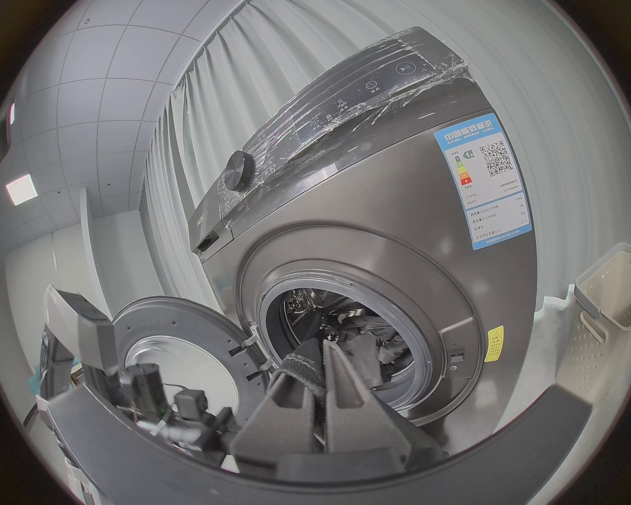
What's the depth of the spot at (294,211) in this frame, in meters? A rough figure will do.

0.21 m.

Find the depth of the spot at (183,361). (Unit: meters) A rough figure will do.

0.28 m.

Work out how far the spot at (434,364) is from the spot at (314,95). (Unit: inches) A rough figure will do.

14 in.

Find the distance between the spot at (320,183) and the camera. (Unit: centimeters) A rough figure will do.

18 cm.

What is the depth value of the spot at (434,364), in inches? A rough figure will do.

7 in.

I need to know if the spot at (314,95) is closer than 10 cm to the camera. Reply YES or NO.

NO.

